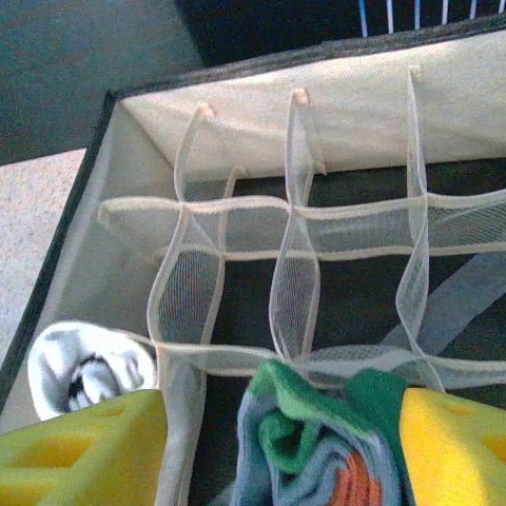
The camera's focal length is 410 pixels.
| TCP delta to the organizer seen at (359, 117) | Right by 4.4cm, up by 4.1cm, forward by 17.3cm. |
| pre-approach TCP alignment for the teal-green sock seen at (307, 453) | Right by 0.9cm, down by 5.2cm. |
| the white sock seen at (86, 369) forward offset from the gripper tips along the gripper's pointing direction | 7.6cm. |
| the white sock seen at (86, 369) lateral position vs fingertips | Left by 8.8cm. |
